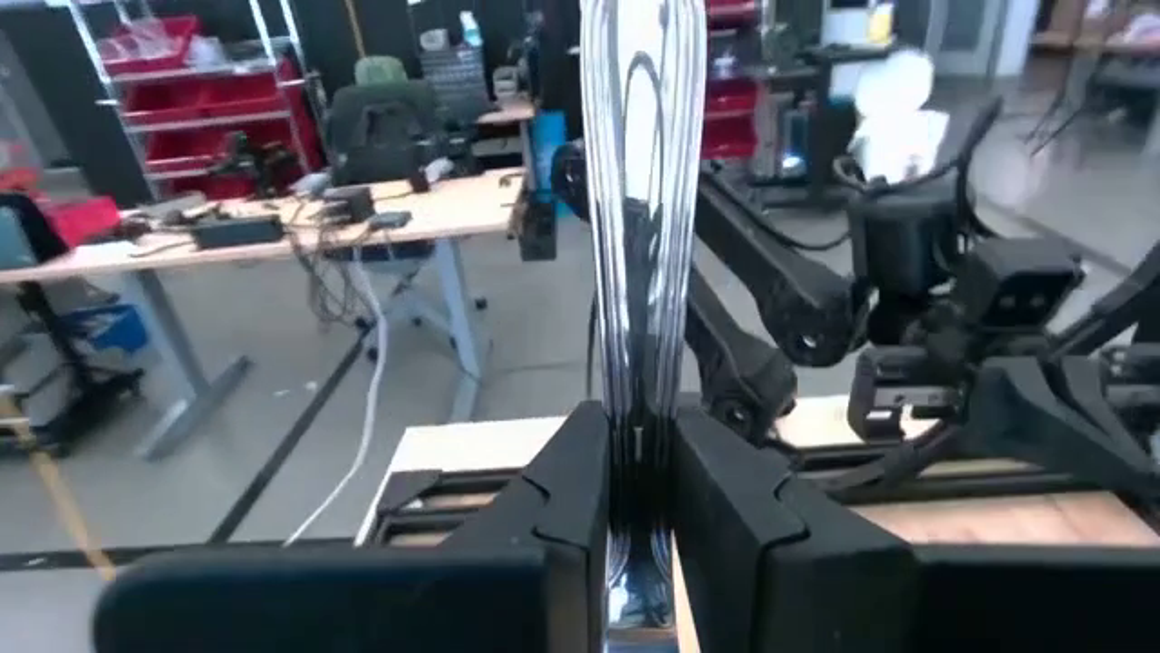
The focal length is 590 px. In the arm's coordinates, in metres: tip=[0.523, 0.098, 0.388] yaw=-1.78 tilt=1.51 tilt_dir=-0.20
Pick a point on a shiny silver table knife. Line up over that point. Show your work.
Shiny silver table knife: at (638, 216)
Going straight down, the gripper lands at: (639, 434)
Offset right in the picture ≈ 0.003 m
Offset up in the picture ≈ -0.003 m
Picture right, in the arm's axes = (cos(yaw), sin(yaw)) = (cos(-1.78), sin(-1.78)) = (-0.208, -0.978)
Picture up, in the arm's axes = (-sin(yaw), cos(yaw)) = (0.978, -0.208)
Move = offset right × picture right + offset up × picture up = 0.003 × (-0.208, -0.978) + (-0.003) × (0.978, -0.208) = (-0.004, -0.002) m
Goal = tip + move = (0.523, 0.098) + (-0.004, -0.002) = (0.519, 0.096) m
Distance to move = √((-0.004)² + (-0.002)²) = 0.004 m
Lined up before the move (within 0.02 m)? 0.004 < 0.02, so yes
